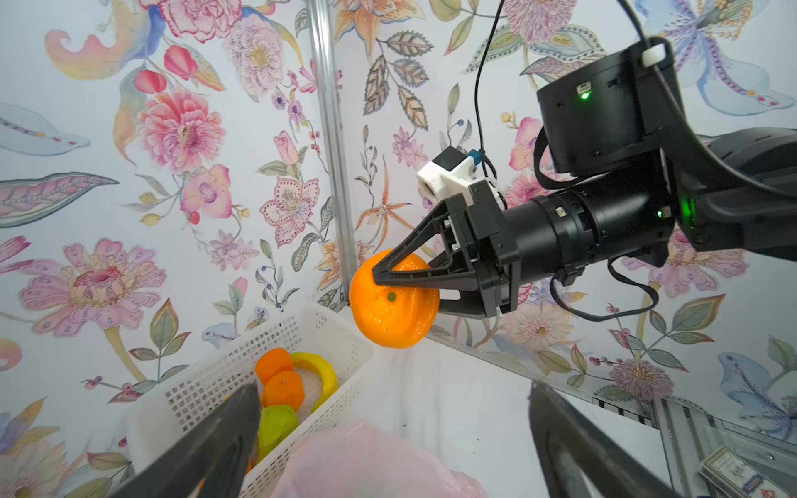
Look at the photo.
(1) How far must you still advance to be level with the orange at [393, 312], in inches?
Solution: 4.0 in
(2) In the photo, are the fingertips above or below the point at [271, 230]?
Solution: below
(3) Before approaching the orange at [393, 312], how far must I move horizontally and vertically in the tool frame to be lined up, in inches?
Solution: left: 0.1 in; down: 1.9 in
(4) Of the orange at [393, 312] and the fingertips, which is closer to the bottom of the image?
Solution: the fingertips
